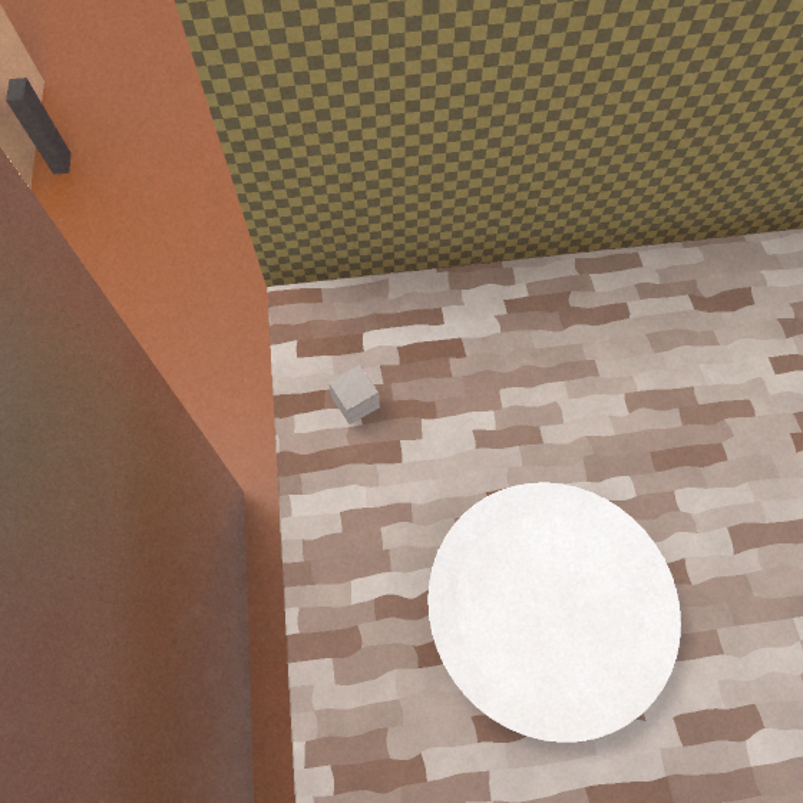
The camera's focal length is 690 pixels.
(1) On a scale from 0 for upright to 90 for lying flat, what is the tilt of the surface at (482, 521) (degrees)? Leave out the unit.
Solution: 57
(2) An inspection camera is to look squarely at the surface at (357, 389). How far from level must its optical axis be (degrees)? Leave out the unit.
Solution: 90
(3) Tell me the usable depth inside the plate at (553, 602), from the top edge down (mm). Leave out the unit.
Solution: 21
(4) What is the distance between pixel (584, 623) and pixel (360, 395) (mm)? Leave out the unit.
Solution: 360
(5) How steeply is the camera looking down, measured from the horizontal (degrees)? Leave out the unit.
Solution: 65
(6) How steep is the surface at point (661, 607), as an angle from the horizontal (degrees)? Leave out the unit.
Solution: 33
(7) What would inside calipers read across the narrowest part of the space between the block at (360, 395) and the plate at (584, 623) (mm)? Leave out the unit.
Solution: 174
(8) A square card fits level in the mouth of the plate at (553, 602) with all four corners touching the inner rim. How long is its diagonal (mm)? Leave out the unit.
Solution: 268
